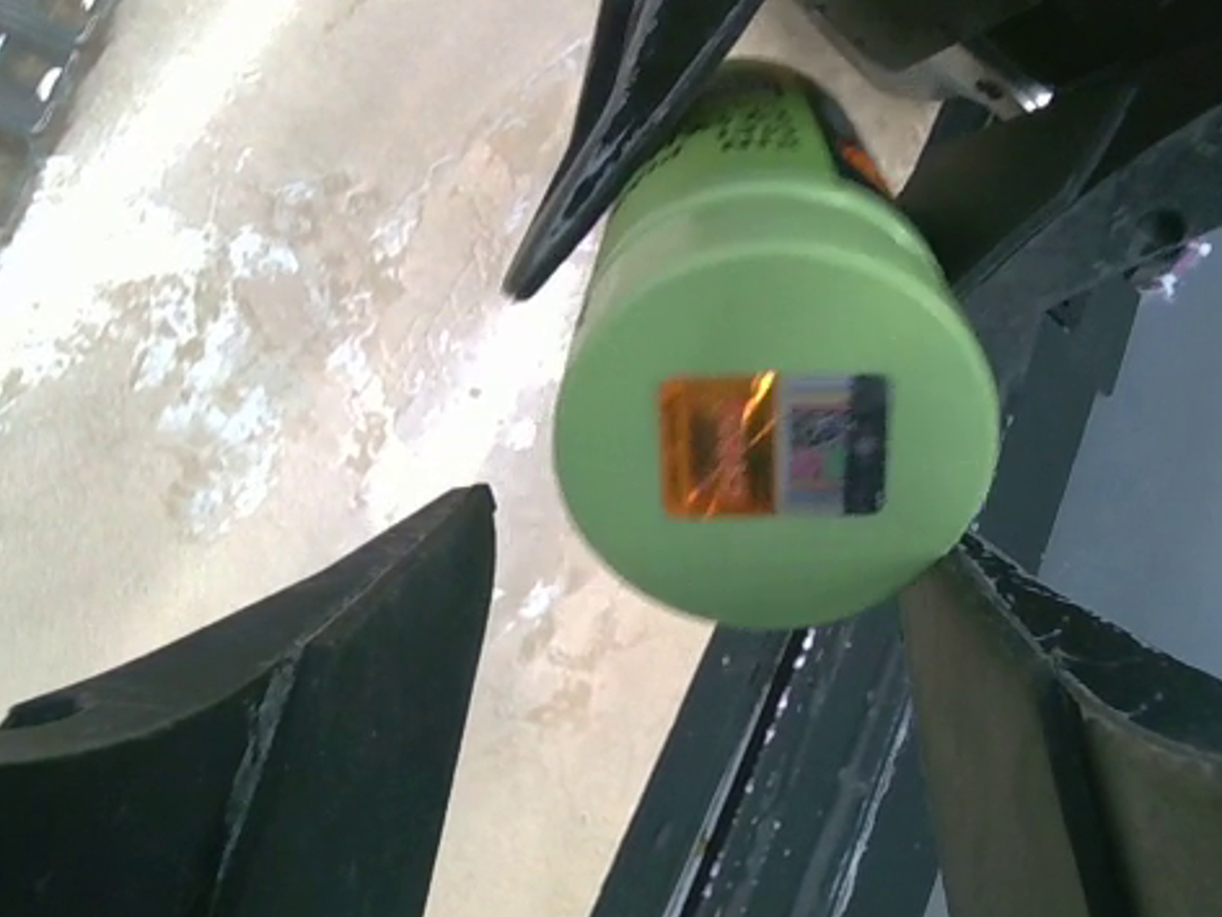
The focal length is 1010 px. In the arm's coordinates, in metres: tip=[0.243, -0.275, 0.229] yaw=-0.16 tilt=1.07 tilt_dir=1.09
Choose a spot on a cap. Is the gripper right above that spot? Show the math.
Cap: at (770, 402)
Going straight down, the gripper lands at: (690, 511)
Offset right in the picture ≈ -0.013 m, ignoring height (the point only appears right of the landing spot because of the viewpoint)
Offset up in the picture ≈ 0.012 m
Picture right, in the arm's axes = (cos(yaw), sin(yaw)) = (cos(-0.16), sin(-0.16)) = (0.987, -0.159)
Picture up, in the arm's axes = (-sin(yaw), cos(yaw)) = (0.159, 0.987)
Move = offset right × picture right + offset up × picture up = -0.013 × (0.987, -0.159) + 0.012 × (0.159, 0.987) = (-0.011, 0.014) m
New position = tip + move = (0.243, -0.275) + (-0.011, 0.014) = (0.232, -0.261) m
Distance to move = √((-0.011)² + 0.014²) = 0.018 m
Lined up (within 0.02 m)? 0.018 < 0.02, so yes
